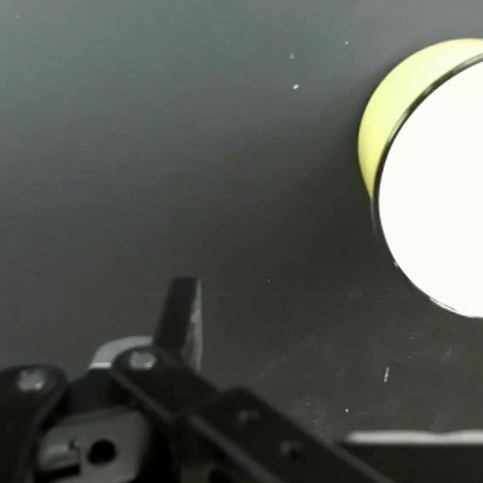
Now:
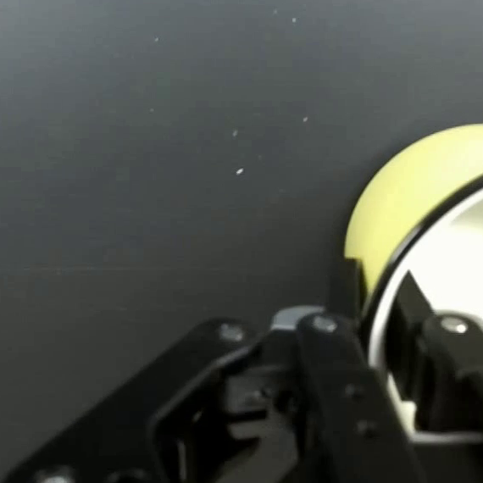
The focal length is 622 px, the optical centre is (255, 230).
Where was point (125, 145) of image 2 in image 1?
[206, 68]
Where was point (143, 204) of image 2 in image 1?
[221, 114]
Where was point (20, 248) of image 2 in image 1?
[126, 154]
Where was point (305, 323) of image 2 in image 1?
on the gripper
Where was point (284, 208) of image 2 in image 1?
[330, 112]
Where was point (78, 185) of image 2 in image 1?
[170, 102]
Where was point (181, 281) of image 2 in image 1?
[251, 174]
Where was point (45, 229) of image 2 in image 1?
[145, 138]
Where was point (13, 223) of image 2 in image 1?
[121, 134]
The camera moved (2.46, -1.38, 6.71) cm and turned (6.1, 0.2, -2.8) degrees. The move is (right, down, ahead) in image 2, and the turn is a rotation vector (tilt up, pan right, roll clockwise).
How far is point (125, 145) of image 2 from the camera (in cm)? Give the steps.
Match in image 1: (206, 68)
Lens distortion: small
Without the rotation = (206, 68) rotated by (-6.1, -0.2, 2.8) degrees = (211, 135)
Parallax in x = 211 - 125 = 86 px
Pixels from centre = 211 - 255 = -44 px
Depth = (focal length * move right - pixels from centre * move ahead) / parallax = (622 * 2.46 - (-44) * 6.71) / 86 = (1530.12 - (-295.24)) / 86 = 1825.36 / 86 = 21.2 cm
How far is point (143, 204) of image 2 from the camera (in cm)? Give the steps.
Match in image 1: (221, 114)
Lens distortion: small
Without the rotation = (221, 114) rotated by (-6.1, -0.2, 2.8) degrees = (223, 180)
Parallax in x = 223 - 143 = 80 px
Pixels from centre = 223 - 255 = -32 px
Depth = (focal length * move right - pixels from centre * move ahead) / parallax = (622 * 2.46 - (-32) * 6.71) / 80 = (1530.12 - (-214.72)) / 80 = 1744.84 / 80 = 21.8 cm
